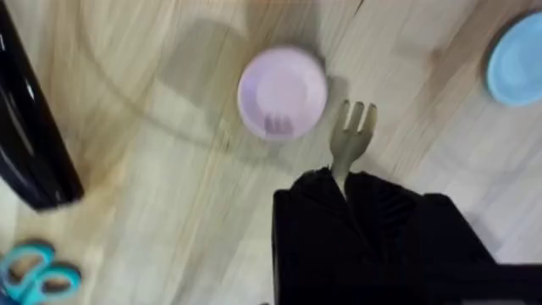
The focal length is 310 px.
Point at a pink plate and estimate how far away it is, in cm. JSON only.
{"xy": [282, 91], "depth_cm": 27.7}
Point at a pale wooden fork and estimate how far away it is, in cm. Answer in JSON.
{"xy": [351, 135], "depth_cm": 19.9}
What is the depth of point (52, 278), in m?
0.36
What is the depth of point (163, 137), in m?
0.29
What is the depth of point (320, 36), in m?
0.26
